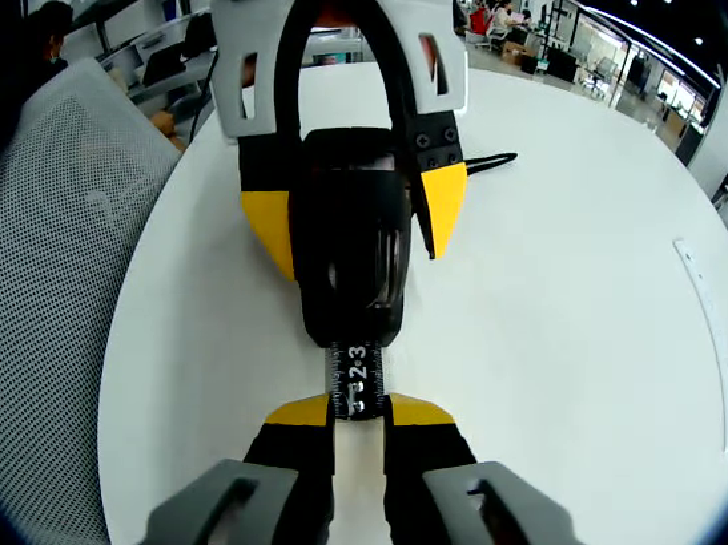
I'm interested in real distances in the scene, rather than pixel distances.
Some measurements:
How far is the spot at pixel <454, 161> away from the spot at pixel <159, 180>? around 28.9cm
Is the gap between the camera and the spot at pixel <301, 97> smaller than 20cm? no
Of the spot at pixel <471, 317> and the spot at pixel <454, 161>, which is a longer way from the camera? the spot at pixel <471, 317>
